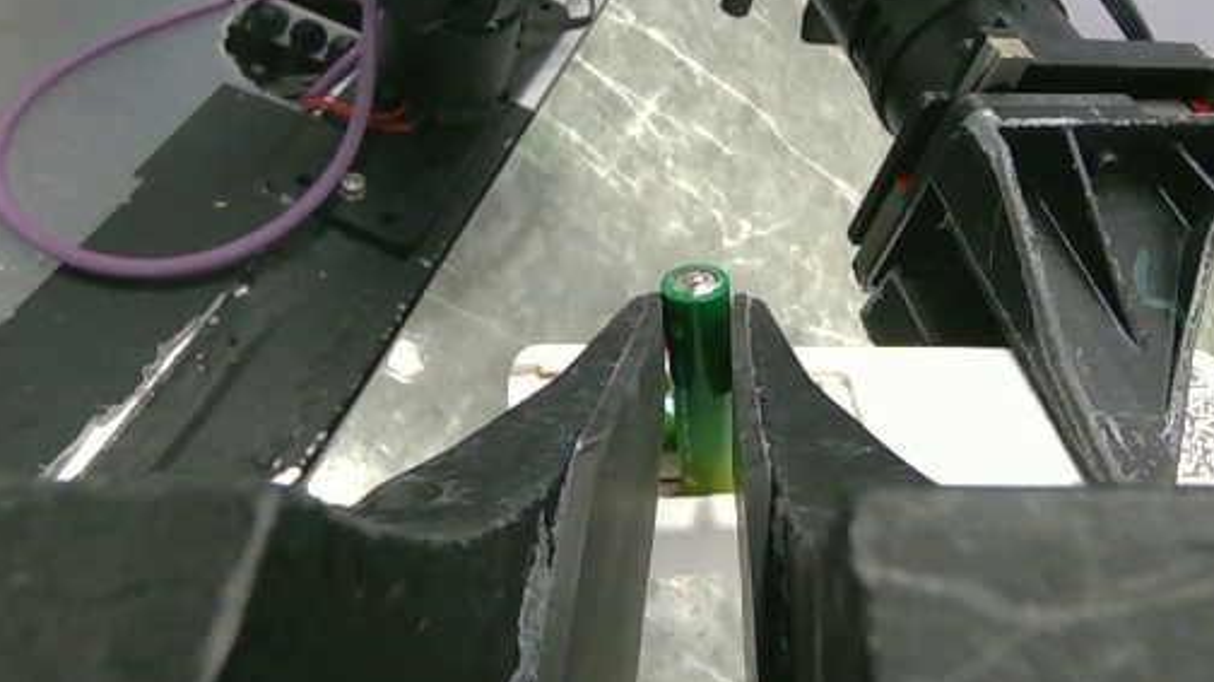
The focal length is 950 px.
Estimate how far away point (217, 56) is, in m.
0.44
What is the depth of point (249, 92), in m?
0.44
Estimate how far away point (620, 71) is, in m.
0.54
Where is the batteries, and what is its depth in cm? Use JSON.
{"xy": [702, 321], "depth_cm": 14.1}
